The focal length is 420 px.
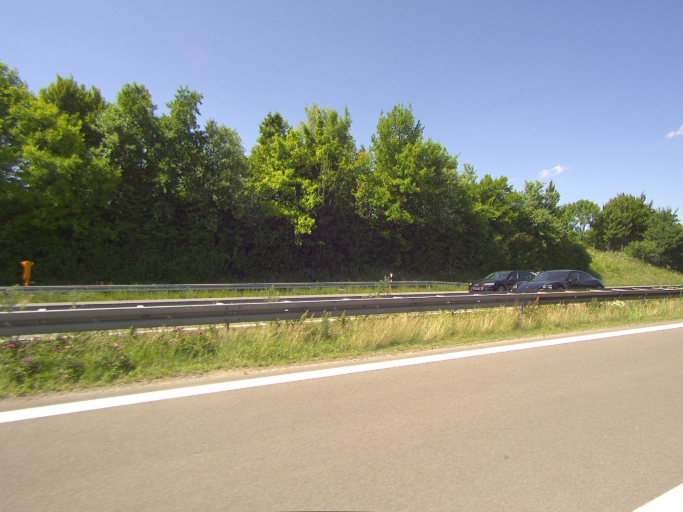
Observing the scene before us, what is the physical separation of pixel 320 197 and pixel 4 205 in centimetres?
1927

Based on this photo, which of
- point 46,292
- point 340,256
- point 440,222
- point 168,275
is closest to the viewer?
point 46,292

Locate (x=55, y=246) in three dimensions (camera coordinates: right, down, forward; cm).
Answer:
(-1669, -54, 2393)

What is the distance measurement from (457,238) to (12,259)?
115 ft

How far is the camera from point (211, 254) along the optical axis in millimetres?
28634

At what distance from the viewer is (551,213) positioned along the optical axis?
5005cm

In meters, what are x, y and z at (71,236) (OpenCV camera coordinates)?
(-16.23, -1.15, 24.67)

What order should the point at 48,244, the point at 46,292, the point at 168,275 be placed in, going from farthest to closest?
the point at 168,275 → the point at 48,244 → the point at 46,292

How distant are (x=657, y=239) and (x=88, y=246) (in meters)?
75.3

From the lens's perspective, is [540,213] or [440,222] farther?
[540,213]

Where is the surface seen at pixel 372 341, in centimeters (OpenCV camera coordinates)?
(54, 143, 727)

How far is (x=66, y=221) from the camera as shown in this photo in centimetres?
2381

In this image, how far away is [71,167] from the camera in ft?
75.9

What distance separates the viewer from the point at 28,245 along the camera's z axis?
23620 millimetres

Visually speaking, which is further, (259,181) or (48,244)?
(259,181)

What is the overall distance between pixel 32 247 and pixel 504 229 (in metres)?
41.6

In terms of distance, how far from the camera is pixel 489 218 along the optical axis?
49.8 m

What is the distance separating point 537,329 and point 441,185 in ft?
98.0

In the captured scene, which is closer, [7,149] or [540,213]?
[7,149]

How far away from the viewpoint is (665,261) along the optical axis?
6614 centimetres

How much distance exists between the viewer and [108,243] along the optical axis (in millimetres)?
25636

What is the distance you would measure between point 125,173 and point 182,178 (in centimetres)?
782

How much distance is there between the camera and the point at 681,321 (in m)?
11.1
